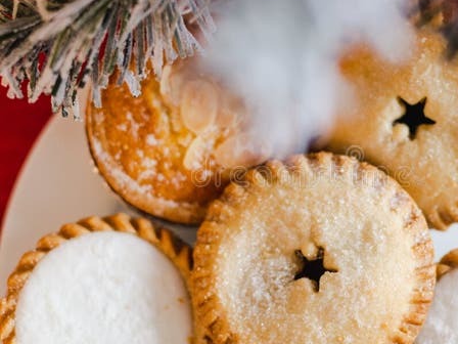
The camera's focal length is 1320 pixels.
(1) For this image, determine the depth of pixel column 57, row 332. (Unit: m)
Solution: Roughly 0.389 m from the viewpoint.
(2) Say the depth of the white cream filling at column 103, row 323. (Unit: m)
Solution: Estimated at 0.390 m.
(3) If you stretched a string from the white cream filling at column 103, row 323 straight to the golden pastry crust at column 299, row 304, how long would it be (m)?
Solution: About 0.062 m.
(4) Quick one: depth of the golden pastry crust at column 299, row 304 (m)?
Solution: The camera is 0.370 m from the golden pastry crust at column 299, row 304.
